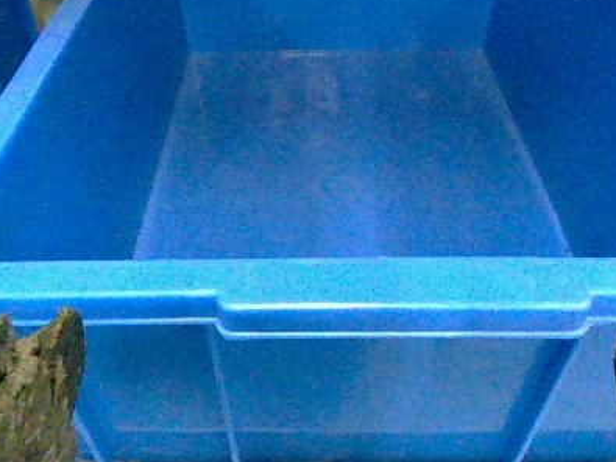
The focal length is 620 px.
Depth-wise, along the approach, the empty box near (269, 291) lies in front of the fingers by 78 millimeters.
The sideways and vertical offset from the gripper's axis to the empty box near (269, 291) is 18 millimeters left and 54 millimeters down.
